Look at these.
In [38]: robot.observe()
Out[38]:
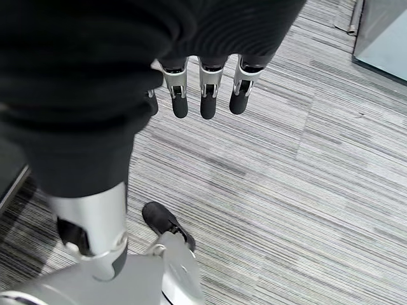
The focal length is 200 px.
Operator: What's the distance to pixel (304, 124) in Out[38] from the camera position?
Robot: About 64.3 cm.
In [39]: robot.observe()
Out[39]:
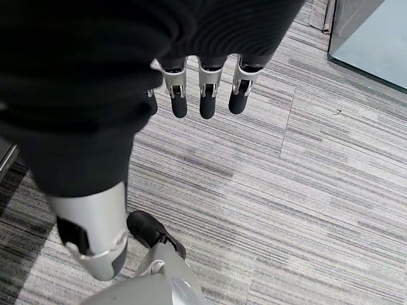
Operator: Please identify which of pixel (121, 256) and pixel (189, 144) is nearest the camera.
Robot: Pixel (121, 256).
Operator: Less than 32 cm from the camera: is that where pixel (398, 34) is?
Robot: Nope.
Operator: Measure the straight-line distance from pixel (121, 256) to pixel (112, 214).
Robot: About 5.4 cm.
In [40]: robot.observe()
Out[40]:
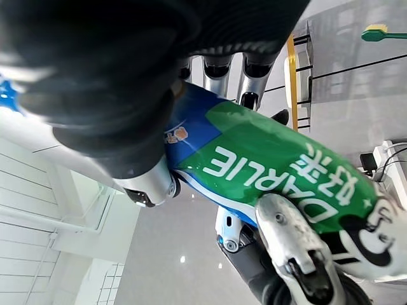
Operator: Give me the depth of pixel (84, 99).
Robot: About 5.5 cm.
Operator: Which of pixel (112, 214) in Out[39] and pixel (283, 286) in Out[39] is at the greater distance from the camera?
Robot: Pixel (283, 286) in Out[39].
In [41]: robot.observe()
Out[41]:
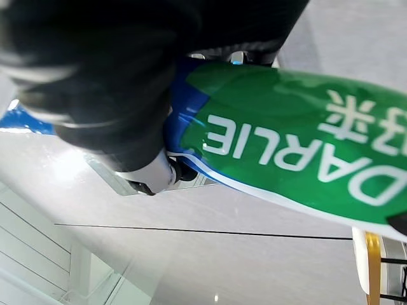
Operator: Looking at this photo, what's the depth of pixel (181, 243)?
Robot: About 77.2 cm.
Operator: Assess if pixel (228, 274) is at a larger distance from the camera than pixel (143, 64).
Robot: Yep.
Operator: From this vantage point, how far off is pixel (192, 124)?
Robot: About 9.1 cm.
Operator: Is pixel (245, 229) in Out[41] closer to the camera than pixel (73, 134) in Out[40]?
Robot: Nope.
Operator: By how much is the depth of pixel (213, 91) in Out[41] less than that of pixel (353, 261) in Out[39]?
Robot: 46.6 cm.
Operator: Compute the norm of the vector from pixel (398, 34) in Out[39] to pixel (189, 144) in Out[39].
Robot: About 68.8 cm.
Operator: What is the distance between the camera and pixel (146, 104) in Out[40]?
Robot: About 6.3 cm.
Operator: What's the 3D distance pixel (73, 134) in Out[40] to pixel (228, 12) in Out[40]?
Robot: About 6.6 cm.
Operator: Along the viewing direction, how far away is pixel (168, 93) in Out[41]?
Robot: About 8.2 cm.
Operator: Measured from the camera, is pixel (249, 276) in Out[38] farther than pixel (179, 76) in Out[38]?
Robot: Yep.
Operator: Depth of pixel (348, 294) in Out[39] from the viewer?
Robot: About 52.8 cm.
